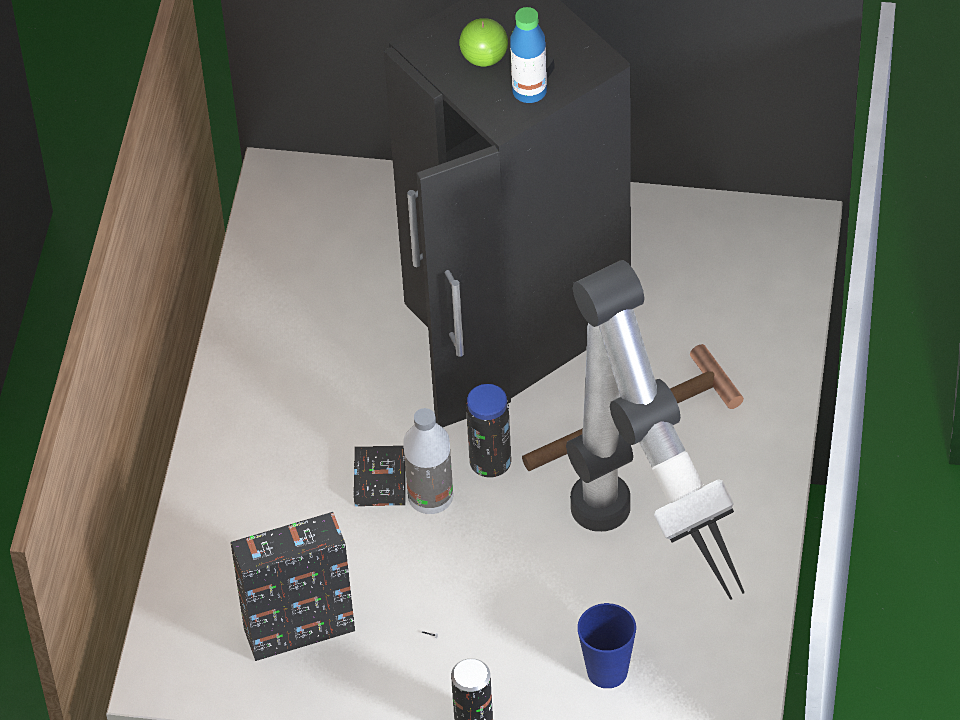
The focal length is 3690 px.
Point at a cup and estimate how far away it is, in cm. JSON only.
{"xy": [607, 643], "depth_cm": 511.0}
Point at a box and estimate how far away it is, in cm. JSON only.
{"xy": [293, 586], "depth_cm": 503.7}
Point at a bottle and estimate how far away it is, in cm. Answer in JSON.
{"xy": [428, 464], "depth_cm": 519.4}
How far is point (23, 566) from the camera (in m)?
4.819
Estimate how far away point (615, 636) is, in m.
5.095
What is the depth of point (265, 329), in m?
5.506
